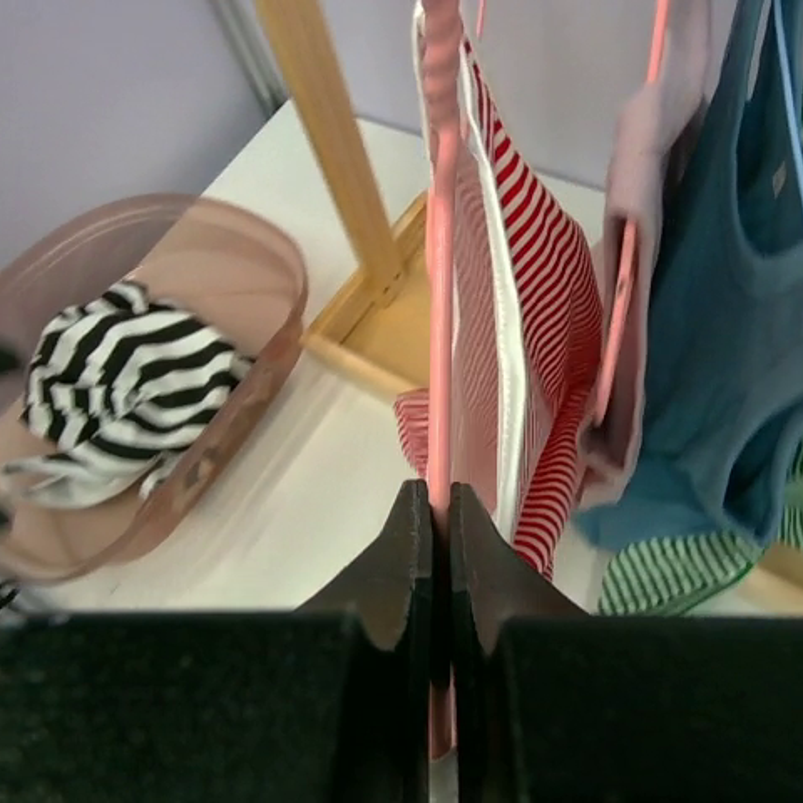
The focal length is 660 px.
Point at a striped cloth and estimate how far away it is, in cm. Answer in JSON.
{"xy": [129, 375], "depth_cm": 68.7}
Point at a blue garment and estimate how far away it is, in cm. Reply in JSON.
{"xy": [765, 317], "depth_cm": 30.8}
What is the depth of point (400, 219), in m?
0.748
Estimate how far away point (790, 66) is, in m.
0.336
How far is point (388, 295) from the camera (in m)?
0.743
